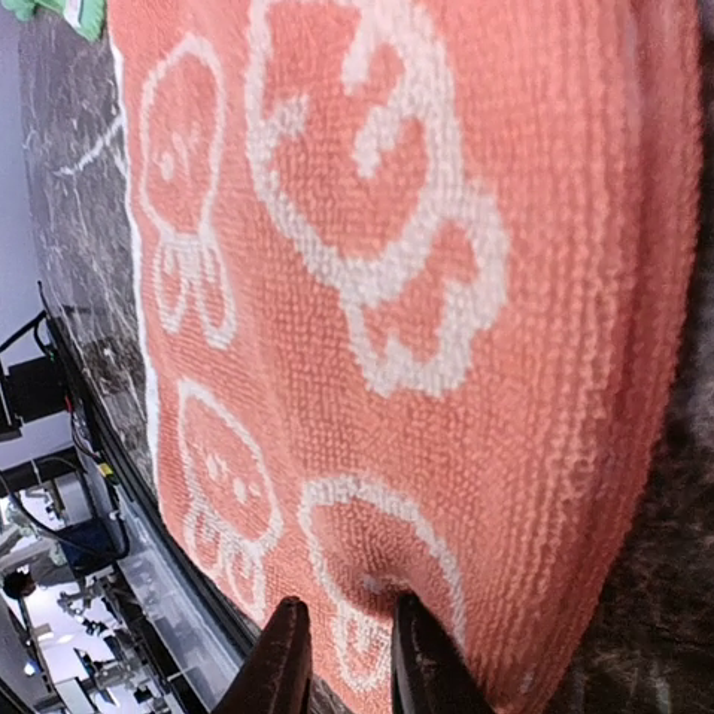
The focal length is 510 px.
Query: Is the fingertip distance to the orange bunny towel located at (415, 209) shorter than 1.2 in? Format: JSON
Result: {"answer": false}
